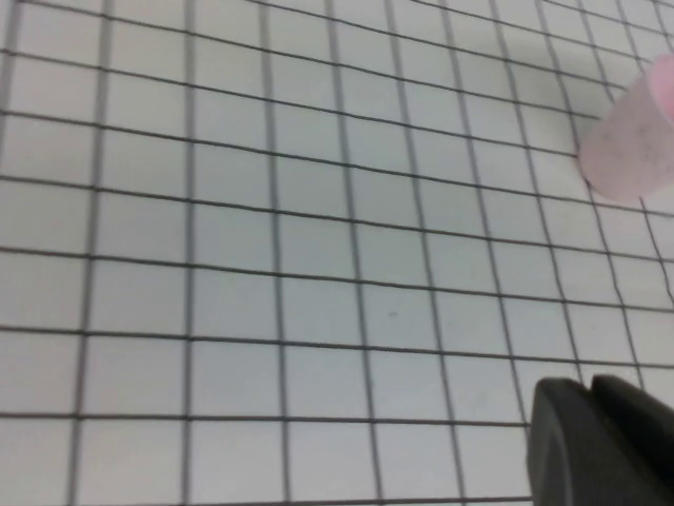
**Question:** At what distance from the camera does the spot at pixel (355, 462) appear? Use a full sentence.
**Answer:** In camera coordinates, the spot at pixel (355, 462) has a depth of 36.2 centimetres.

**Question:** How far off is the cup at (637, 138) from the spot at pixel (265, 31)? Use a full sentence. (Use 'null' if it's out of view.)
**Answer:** The 3D distance between the spot at pixel (265, 31) and the cup at (637, 138) comes to 28.7 centimetres.

